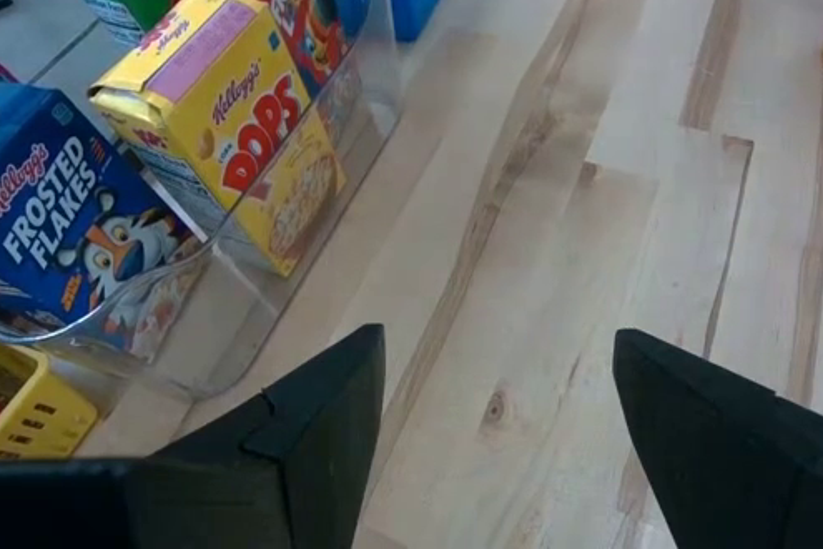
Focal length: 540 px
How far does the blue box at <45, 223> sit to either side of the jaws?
0.173 m to the left.
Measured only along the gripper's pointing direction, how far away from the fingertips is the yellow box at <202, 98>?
0.119 m.
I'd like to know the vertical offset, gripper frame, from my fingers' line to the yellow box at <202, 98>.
0.041 m up.
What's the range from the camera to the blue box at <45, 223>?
0.213 m.
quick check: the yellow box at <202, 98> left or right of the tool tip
Left.
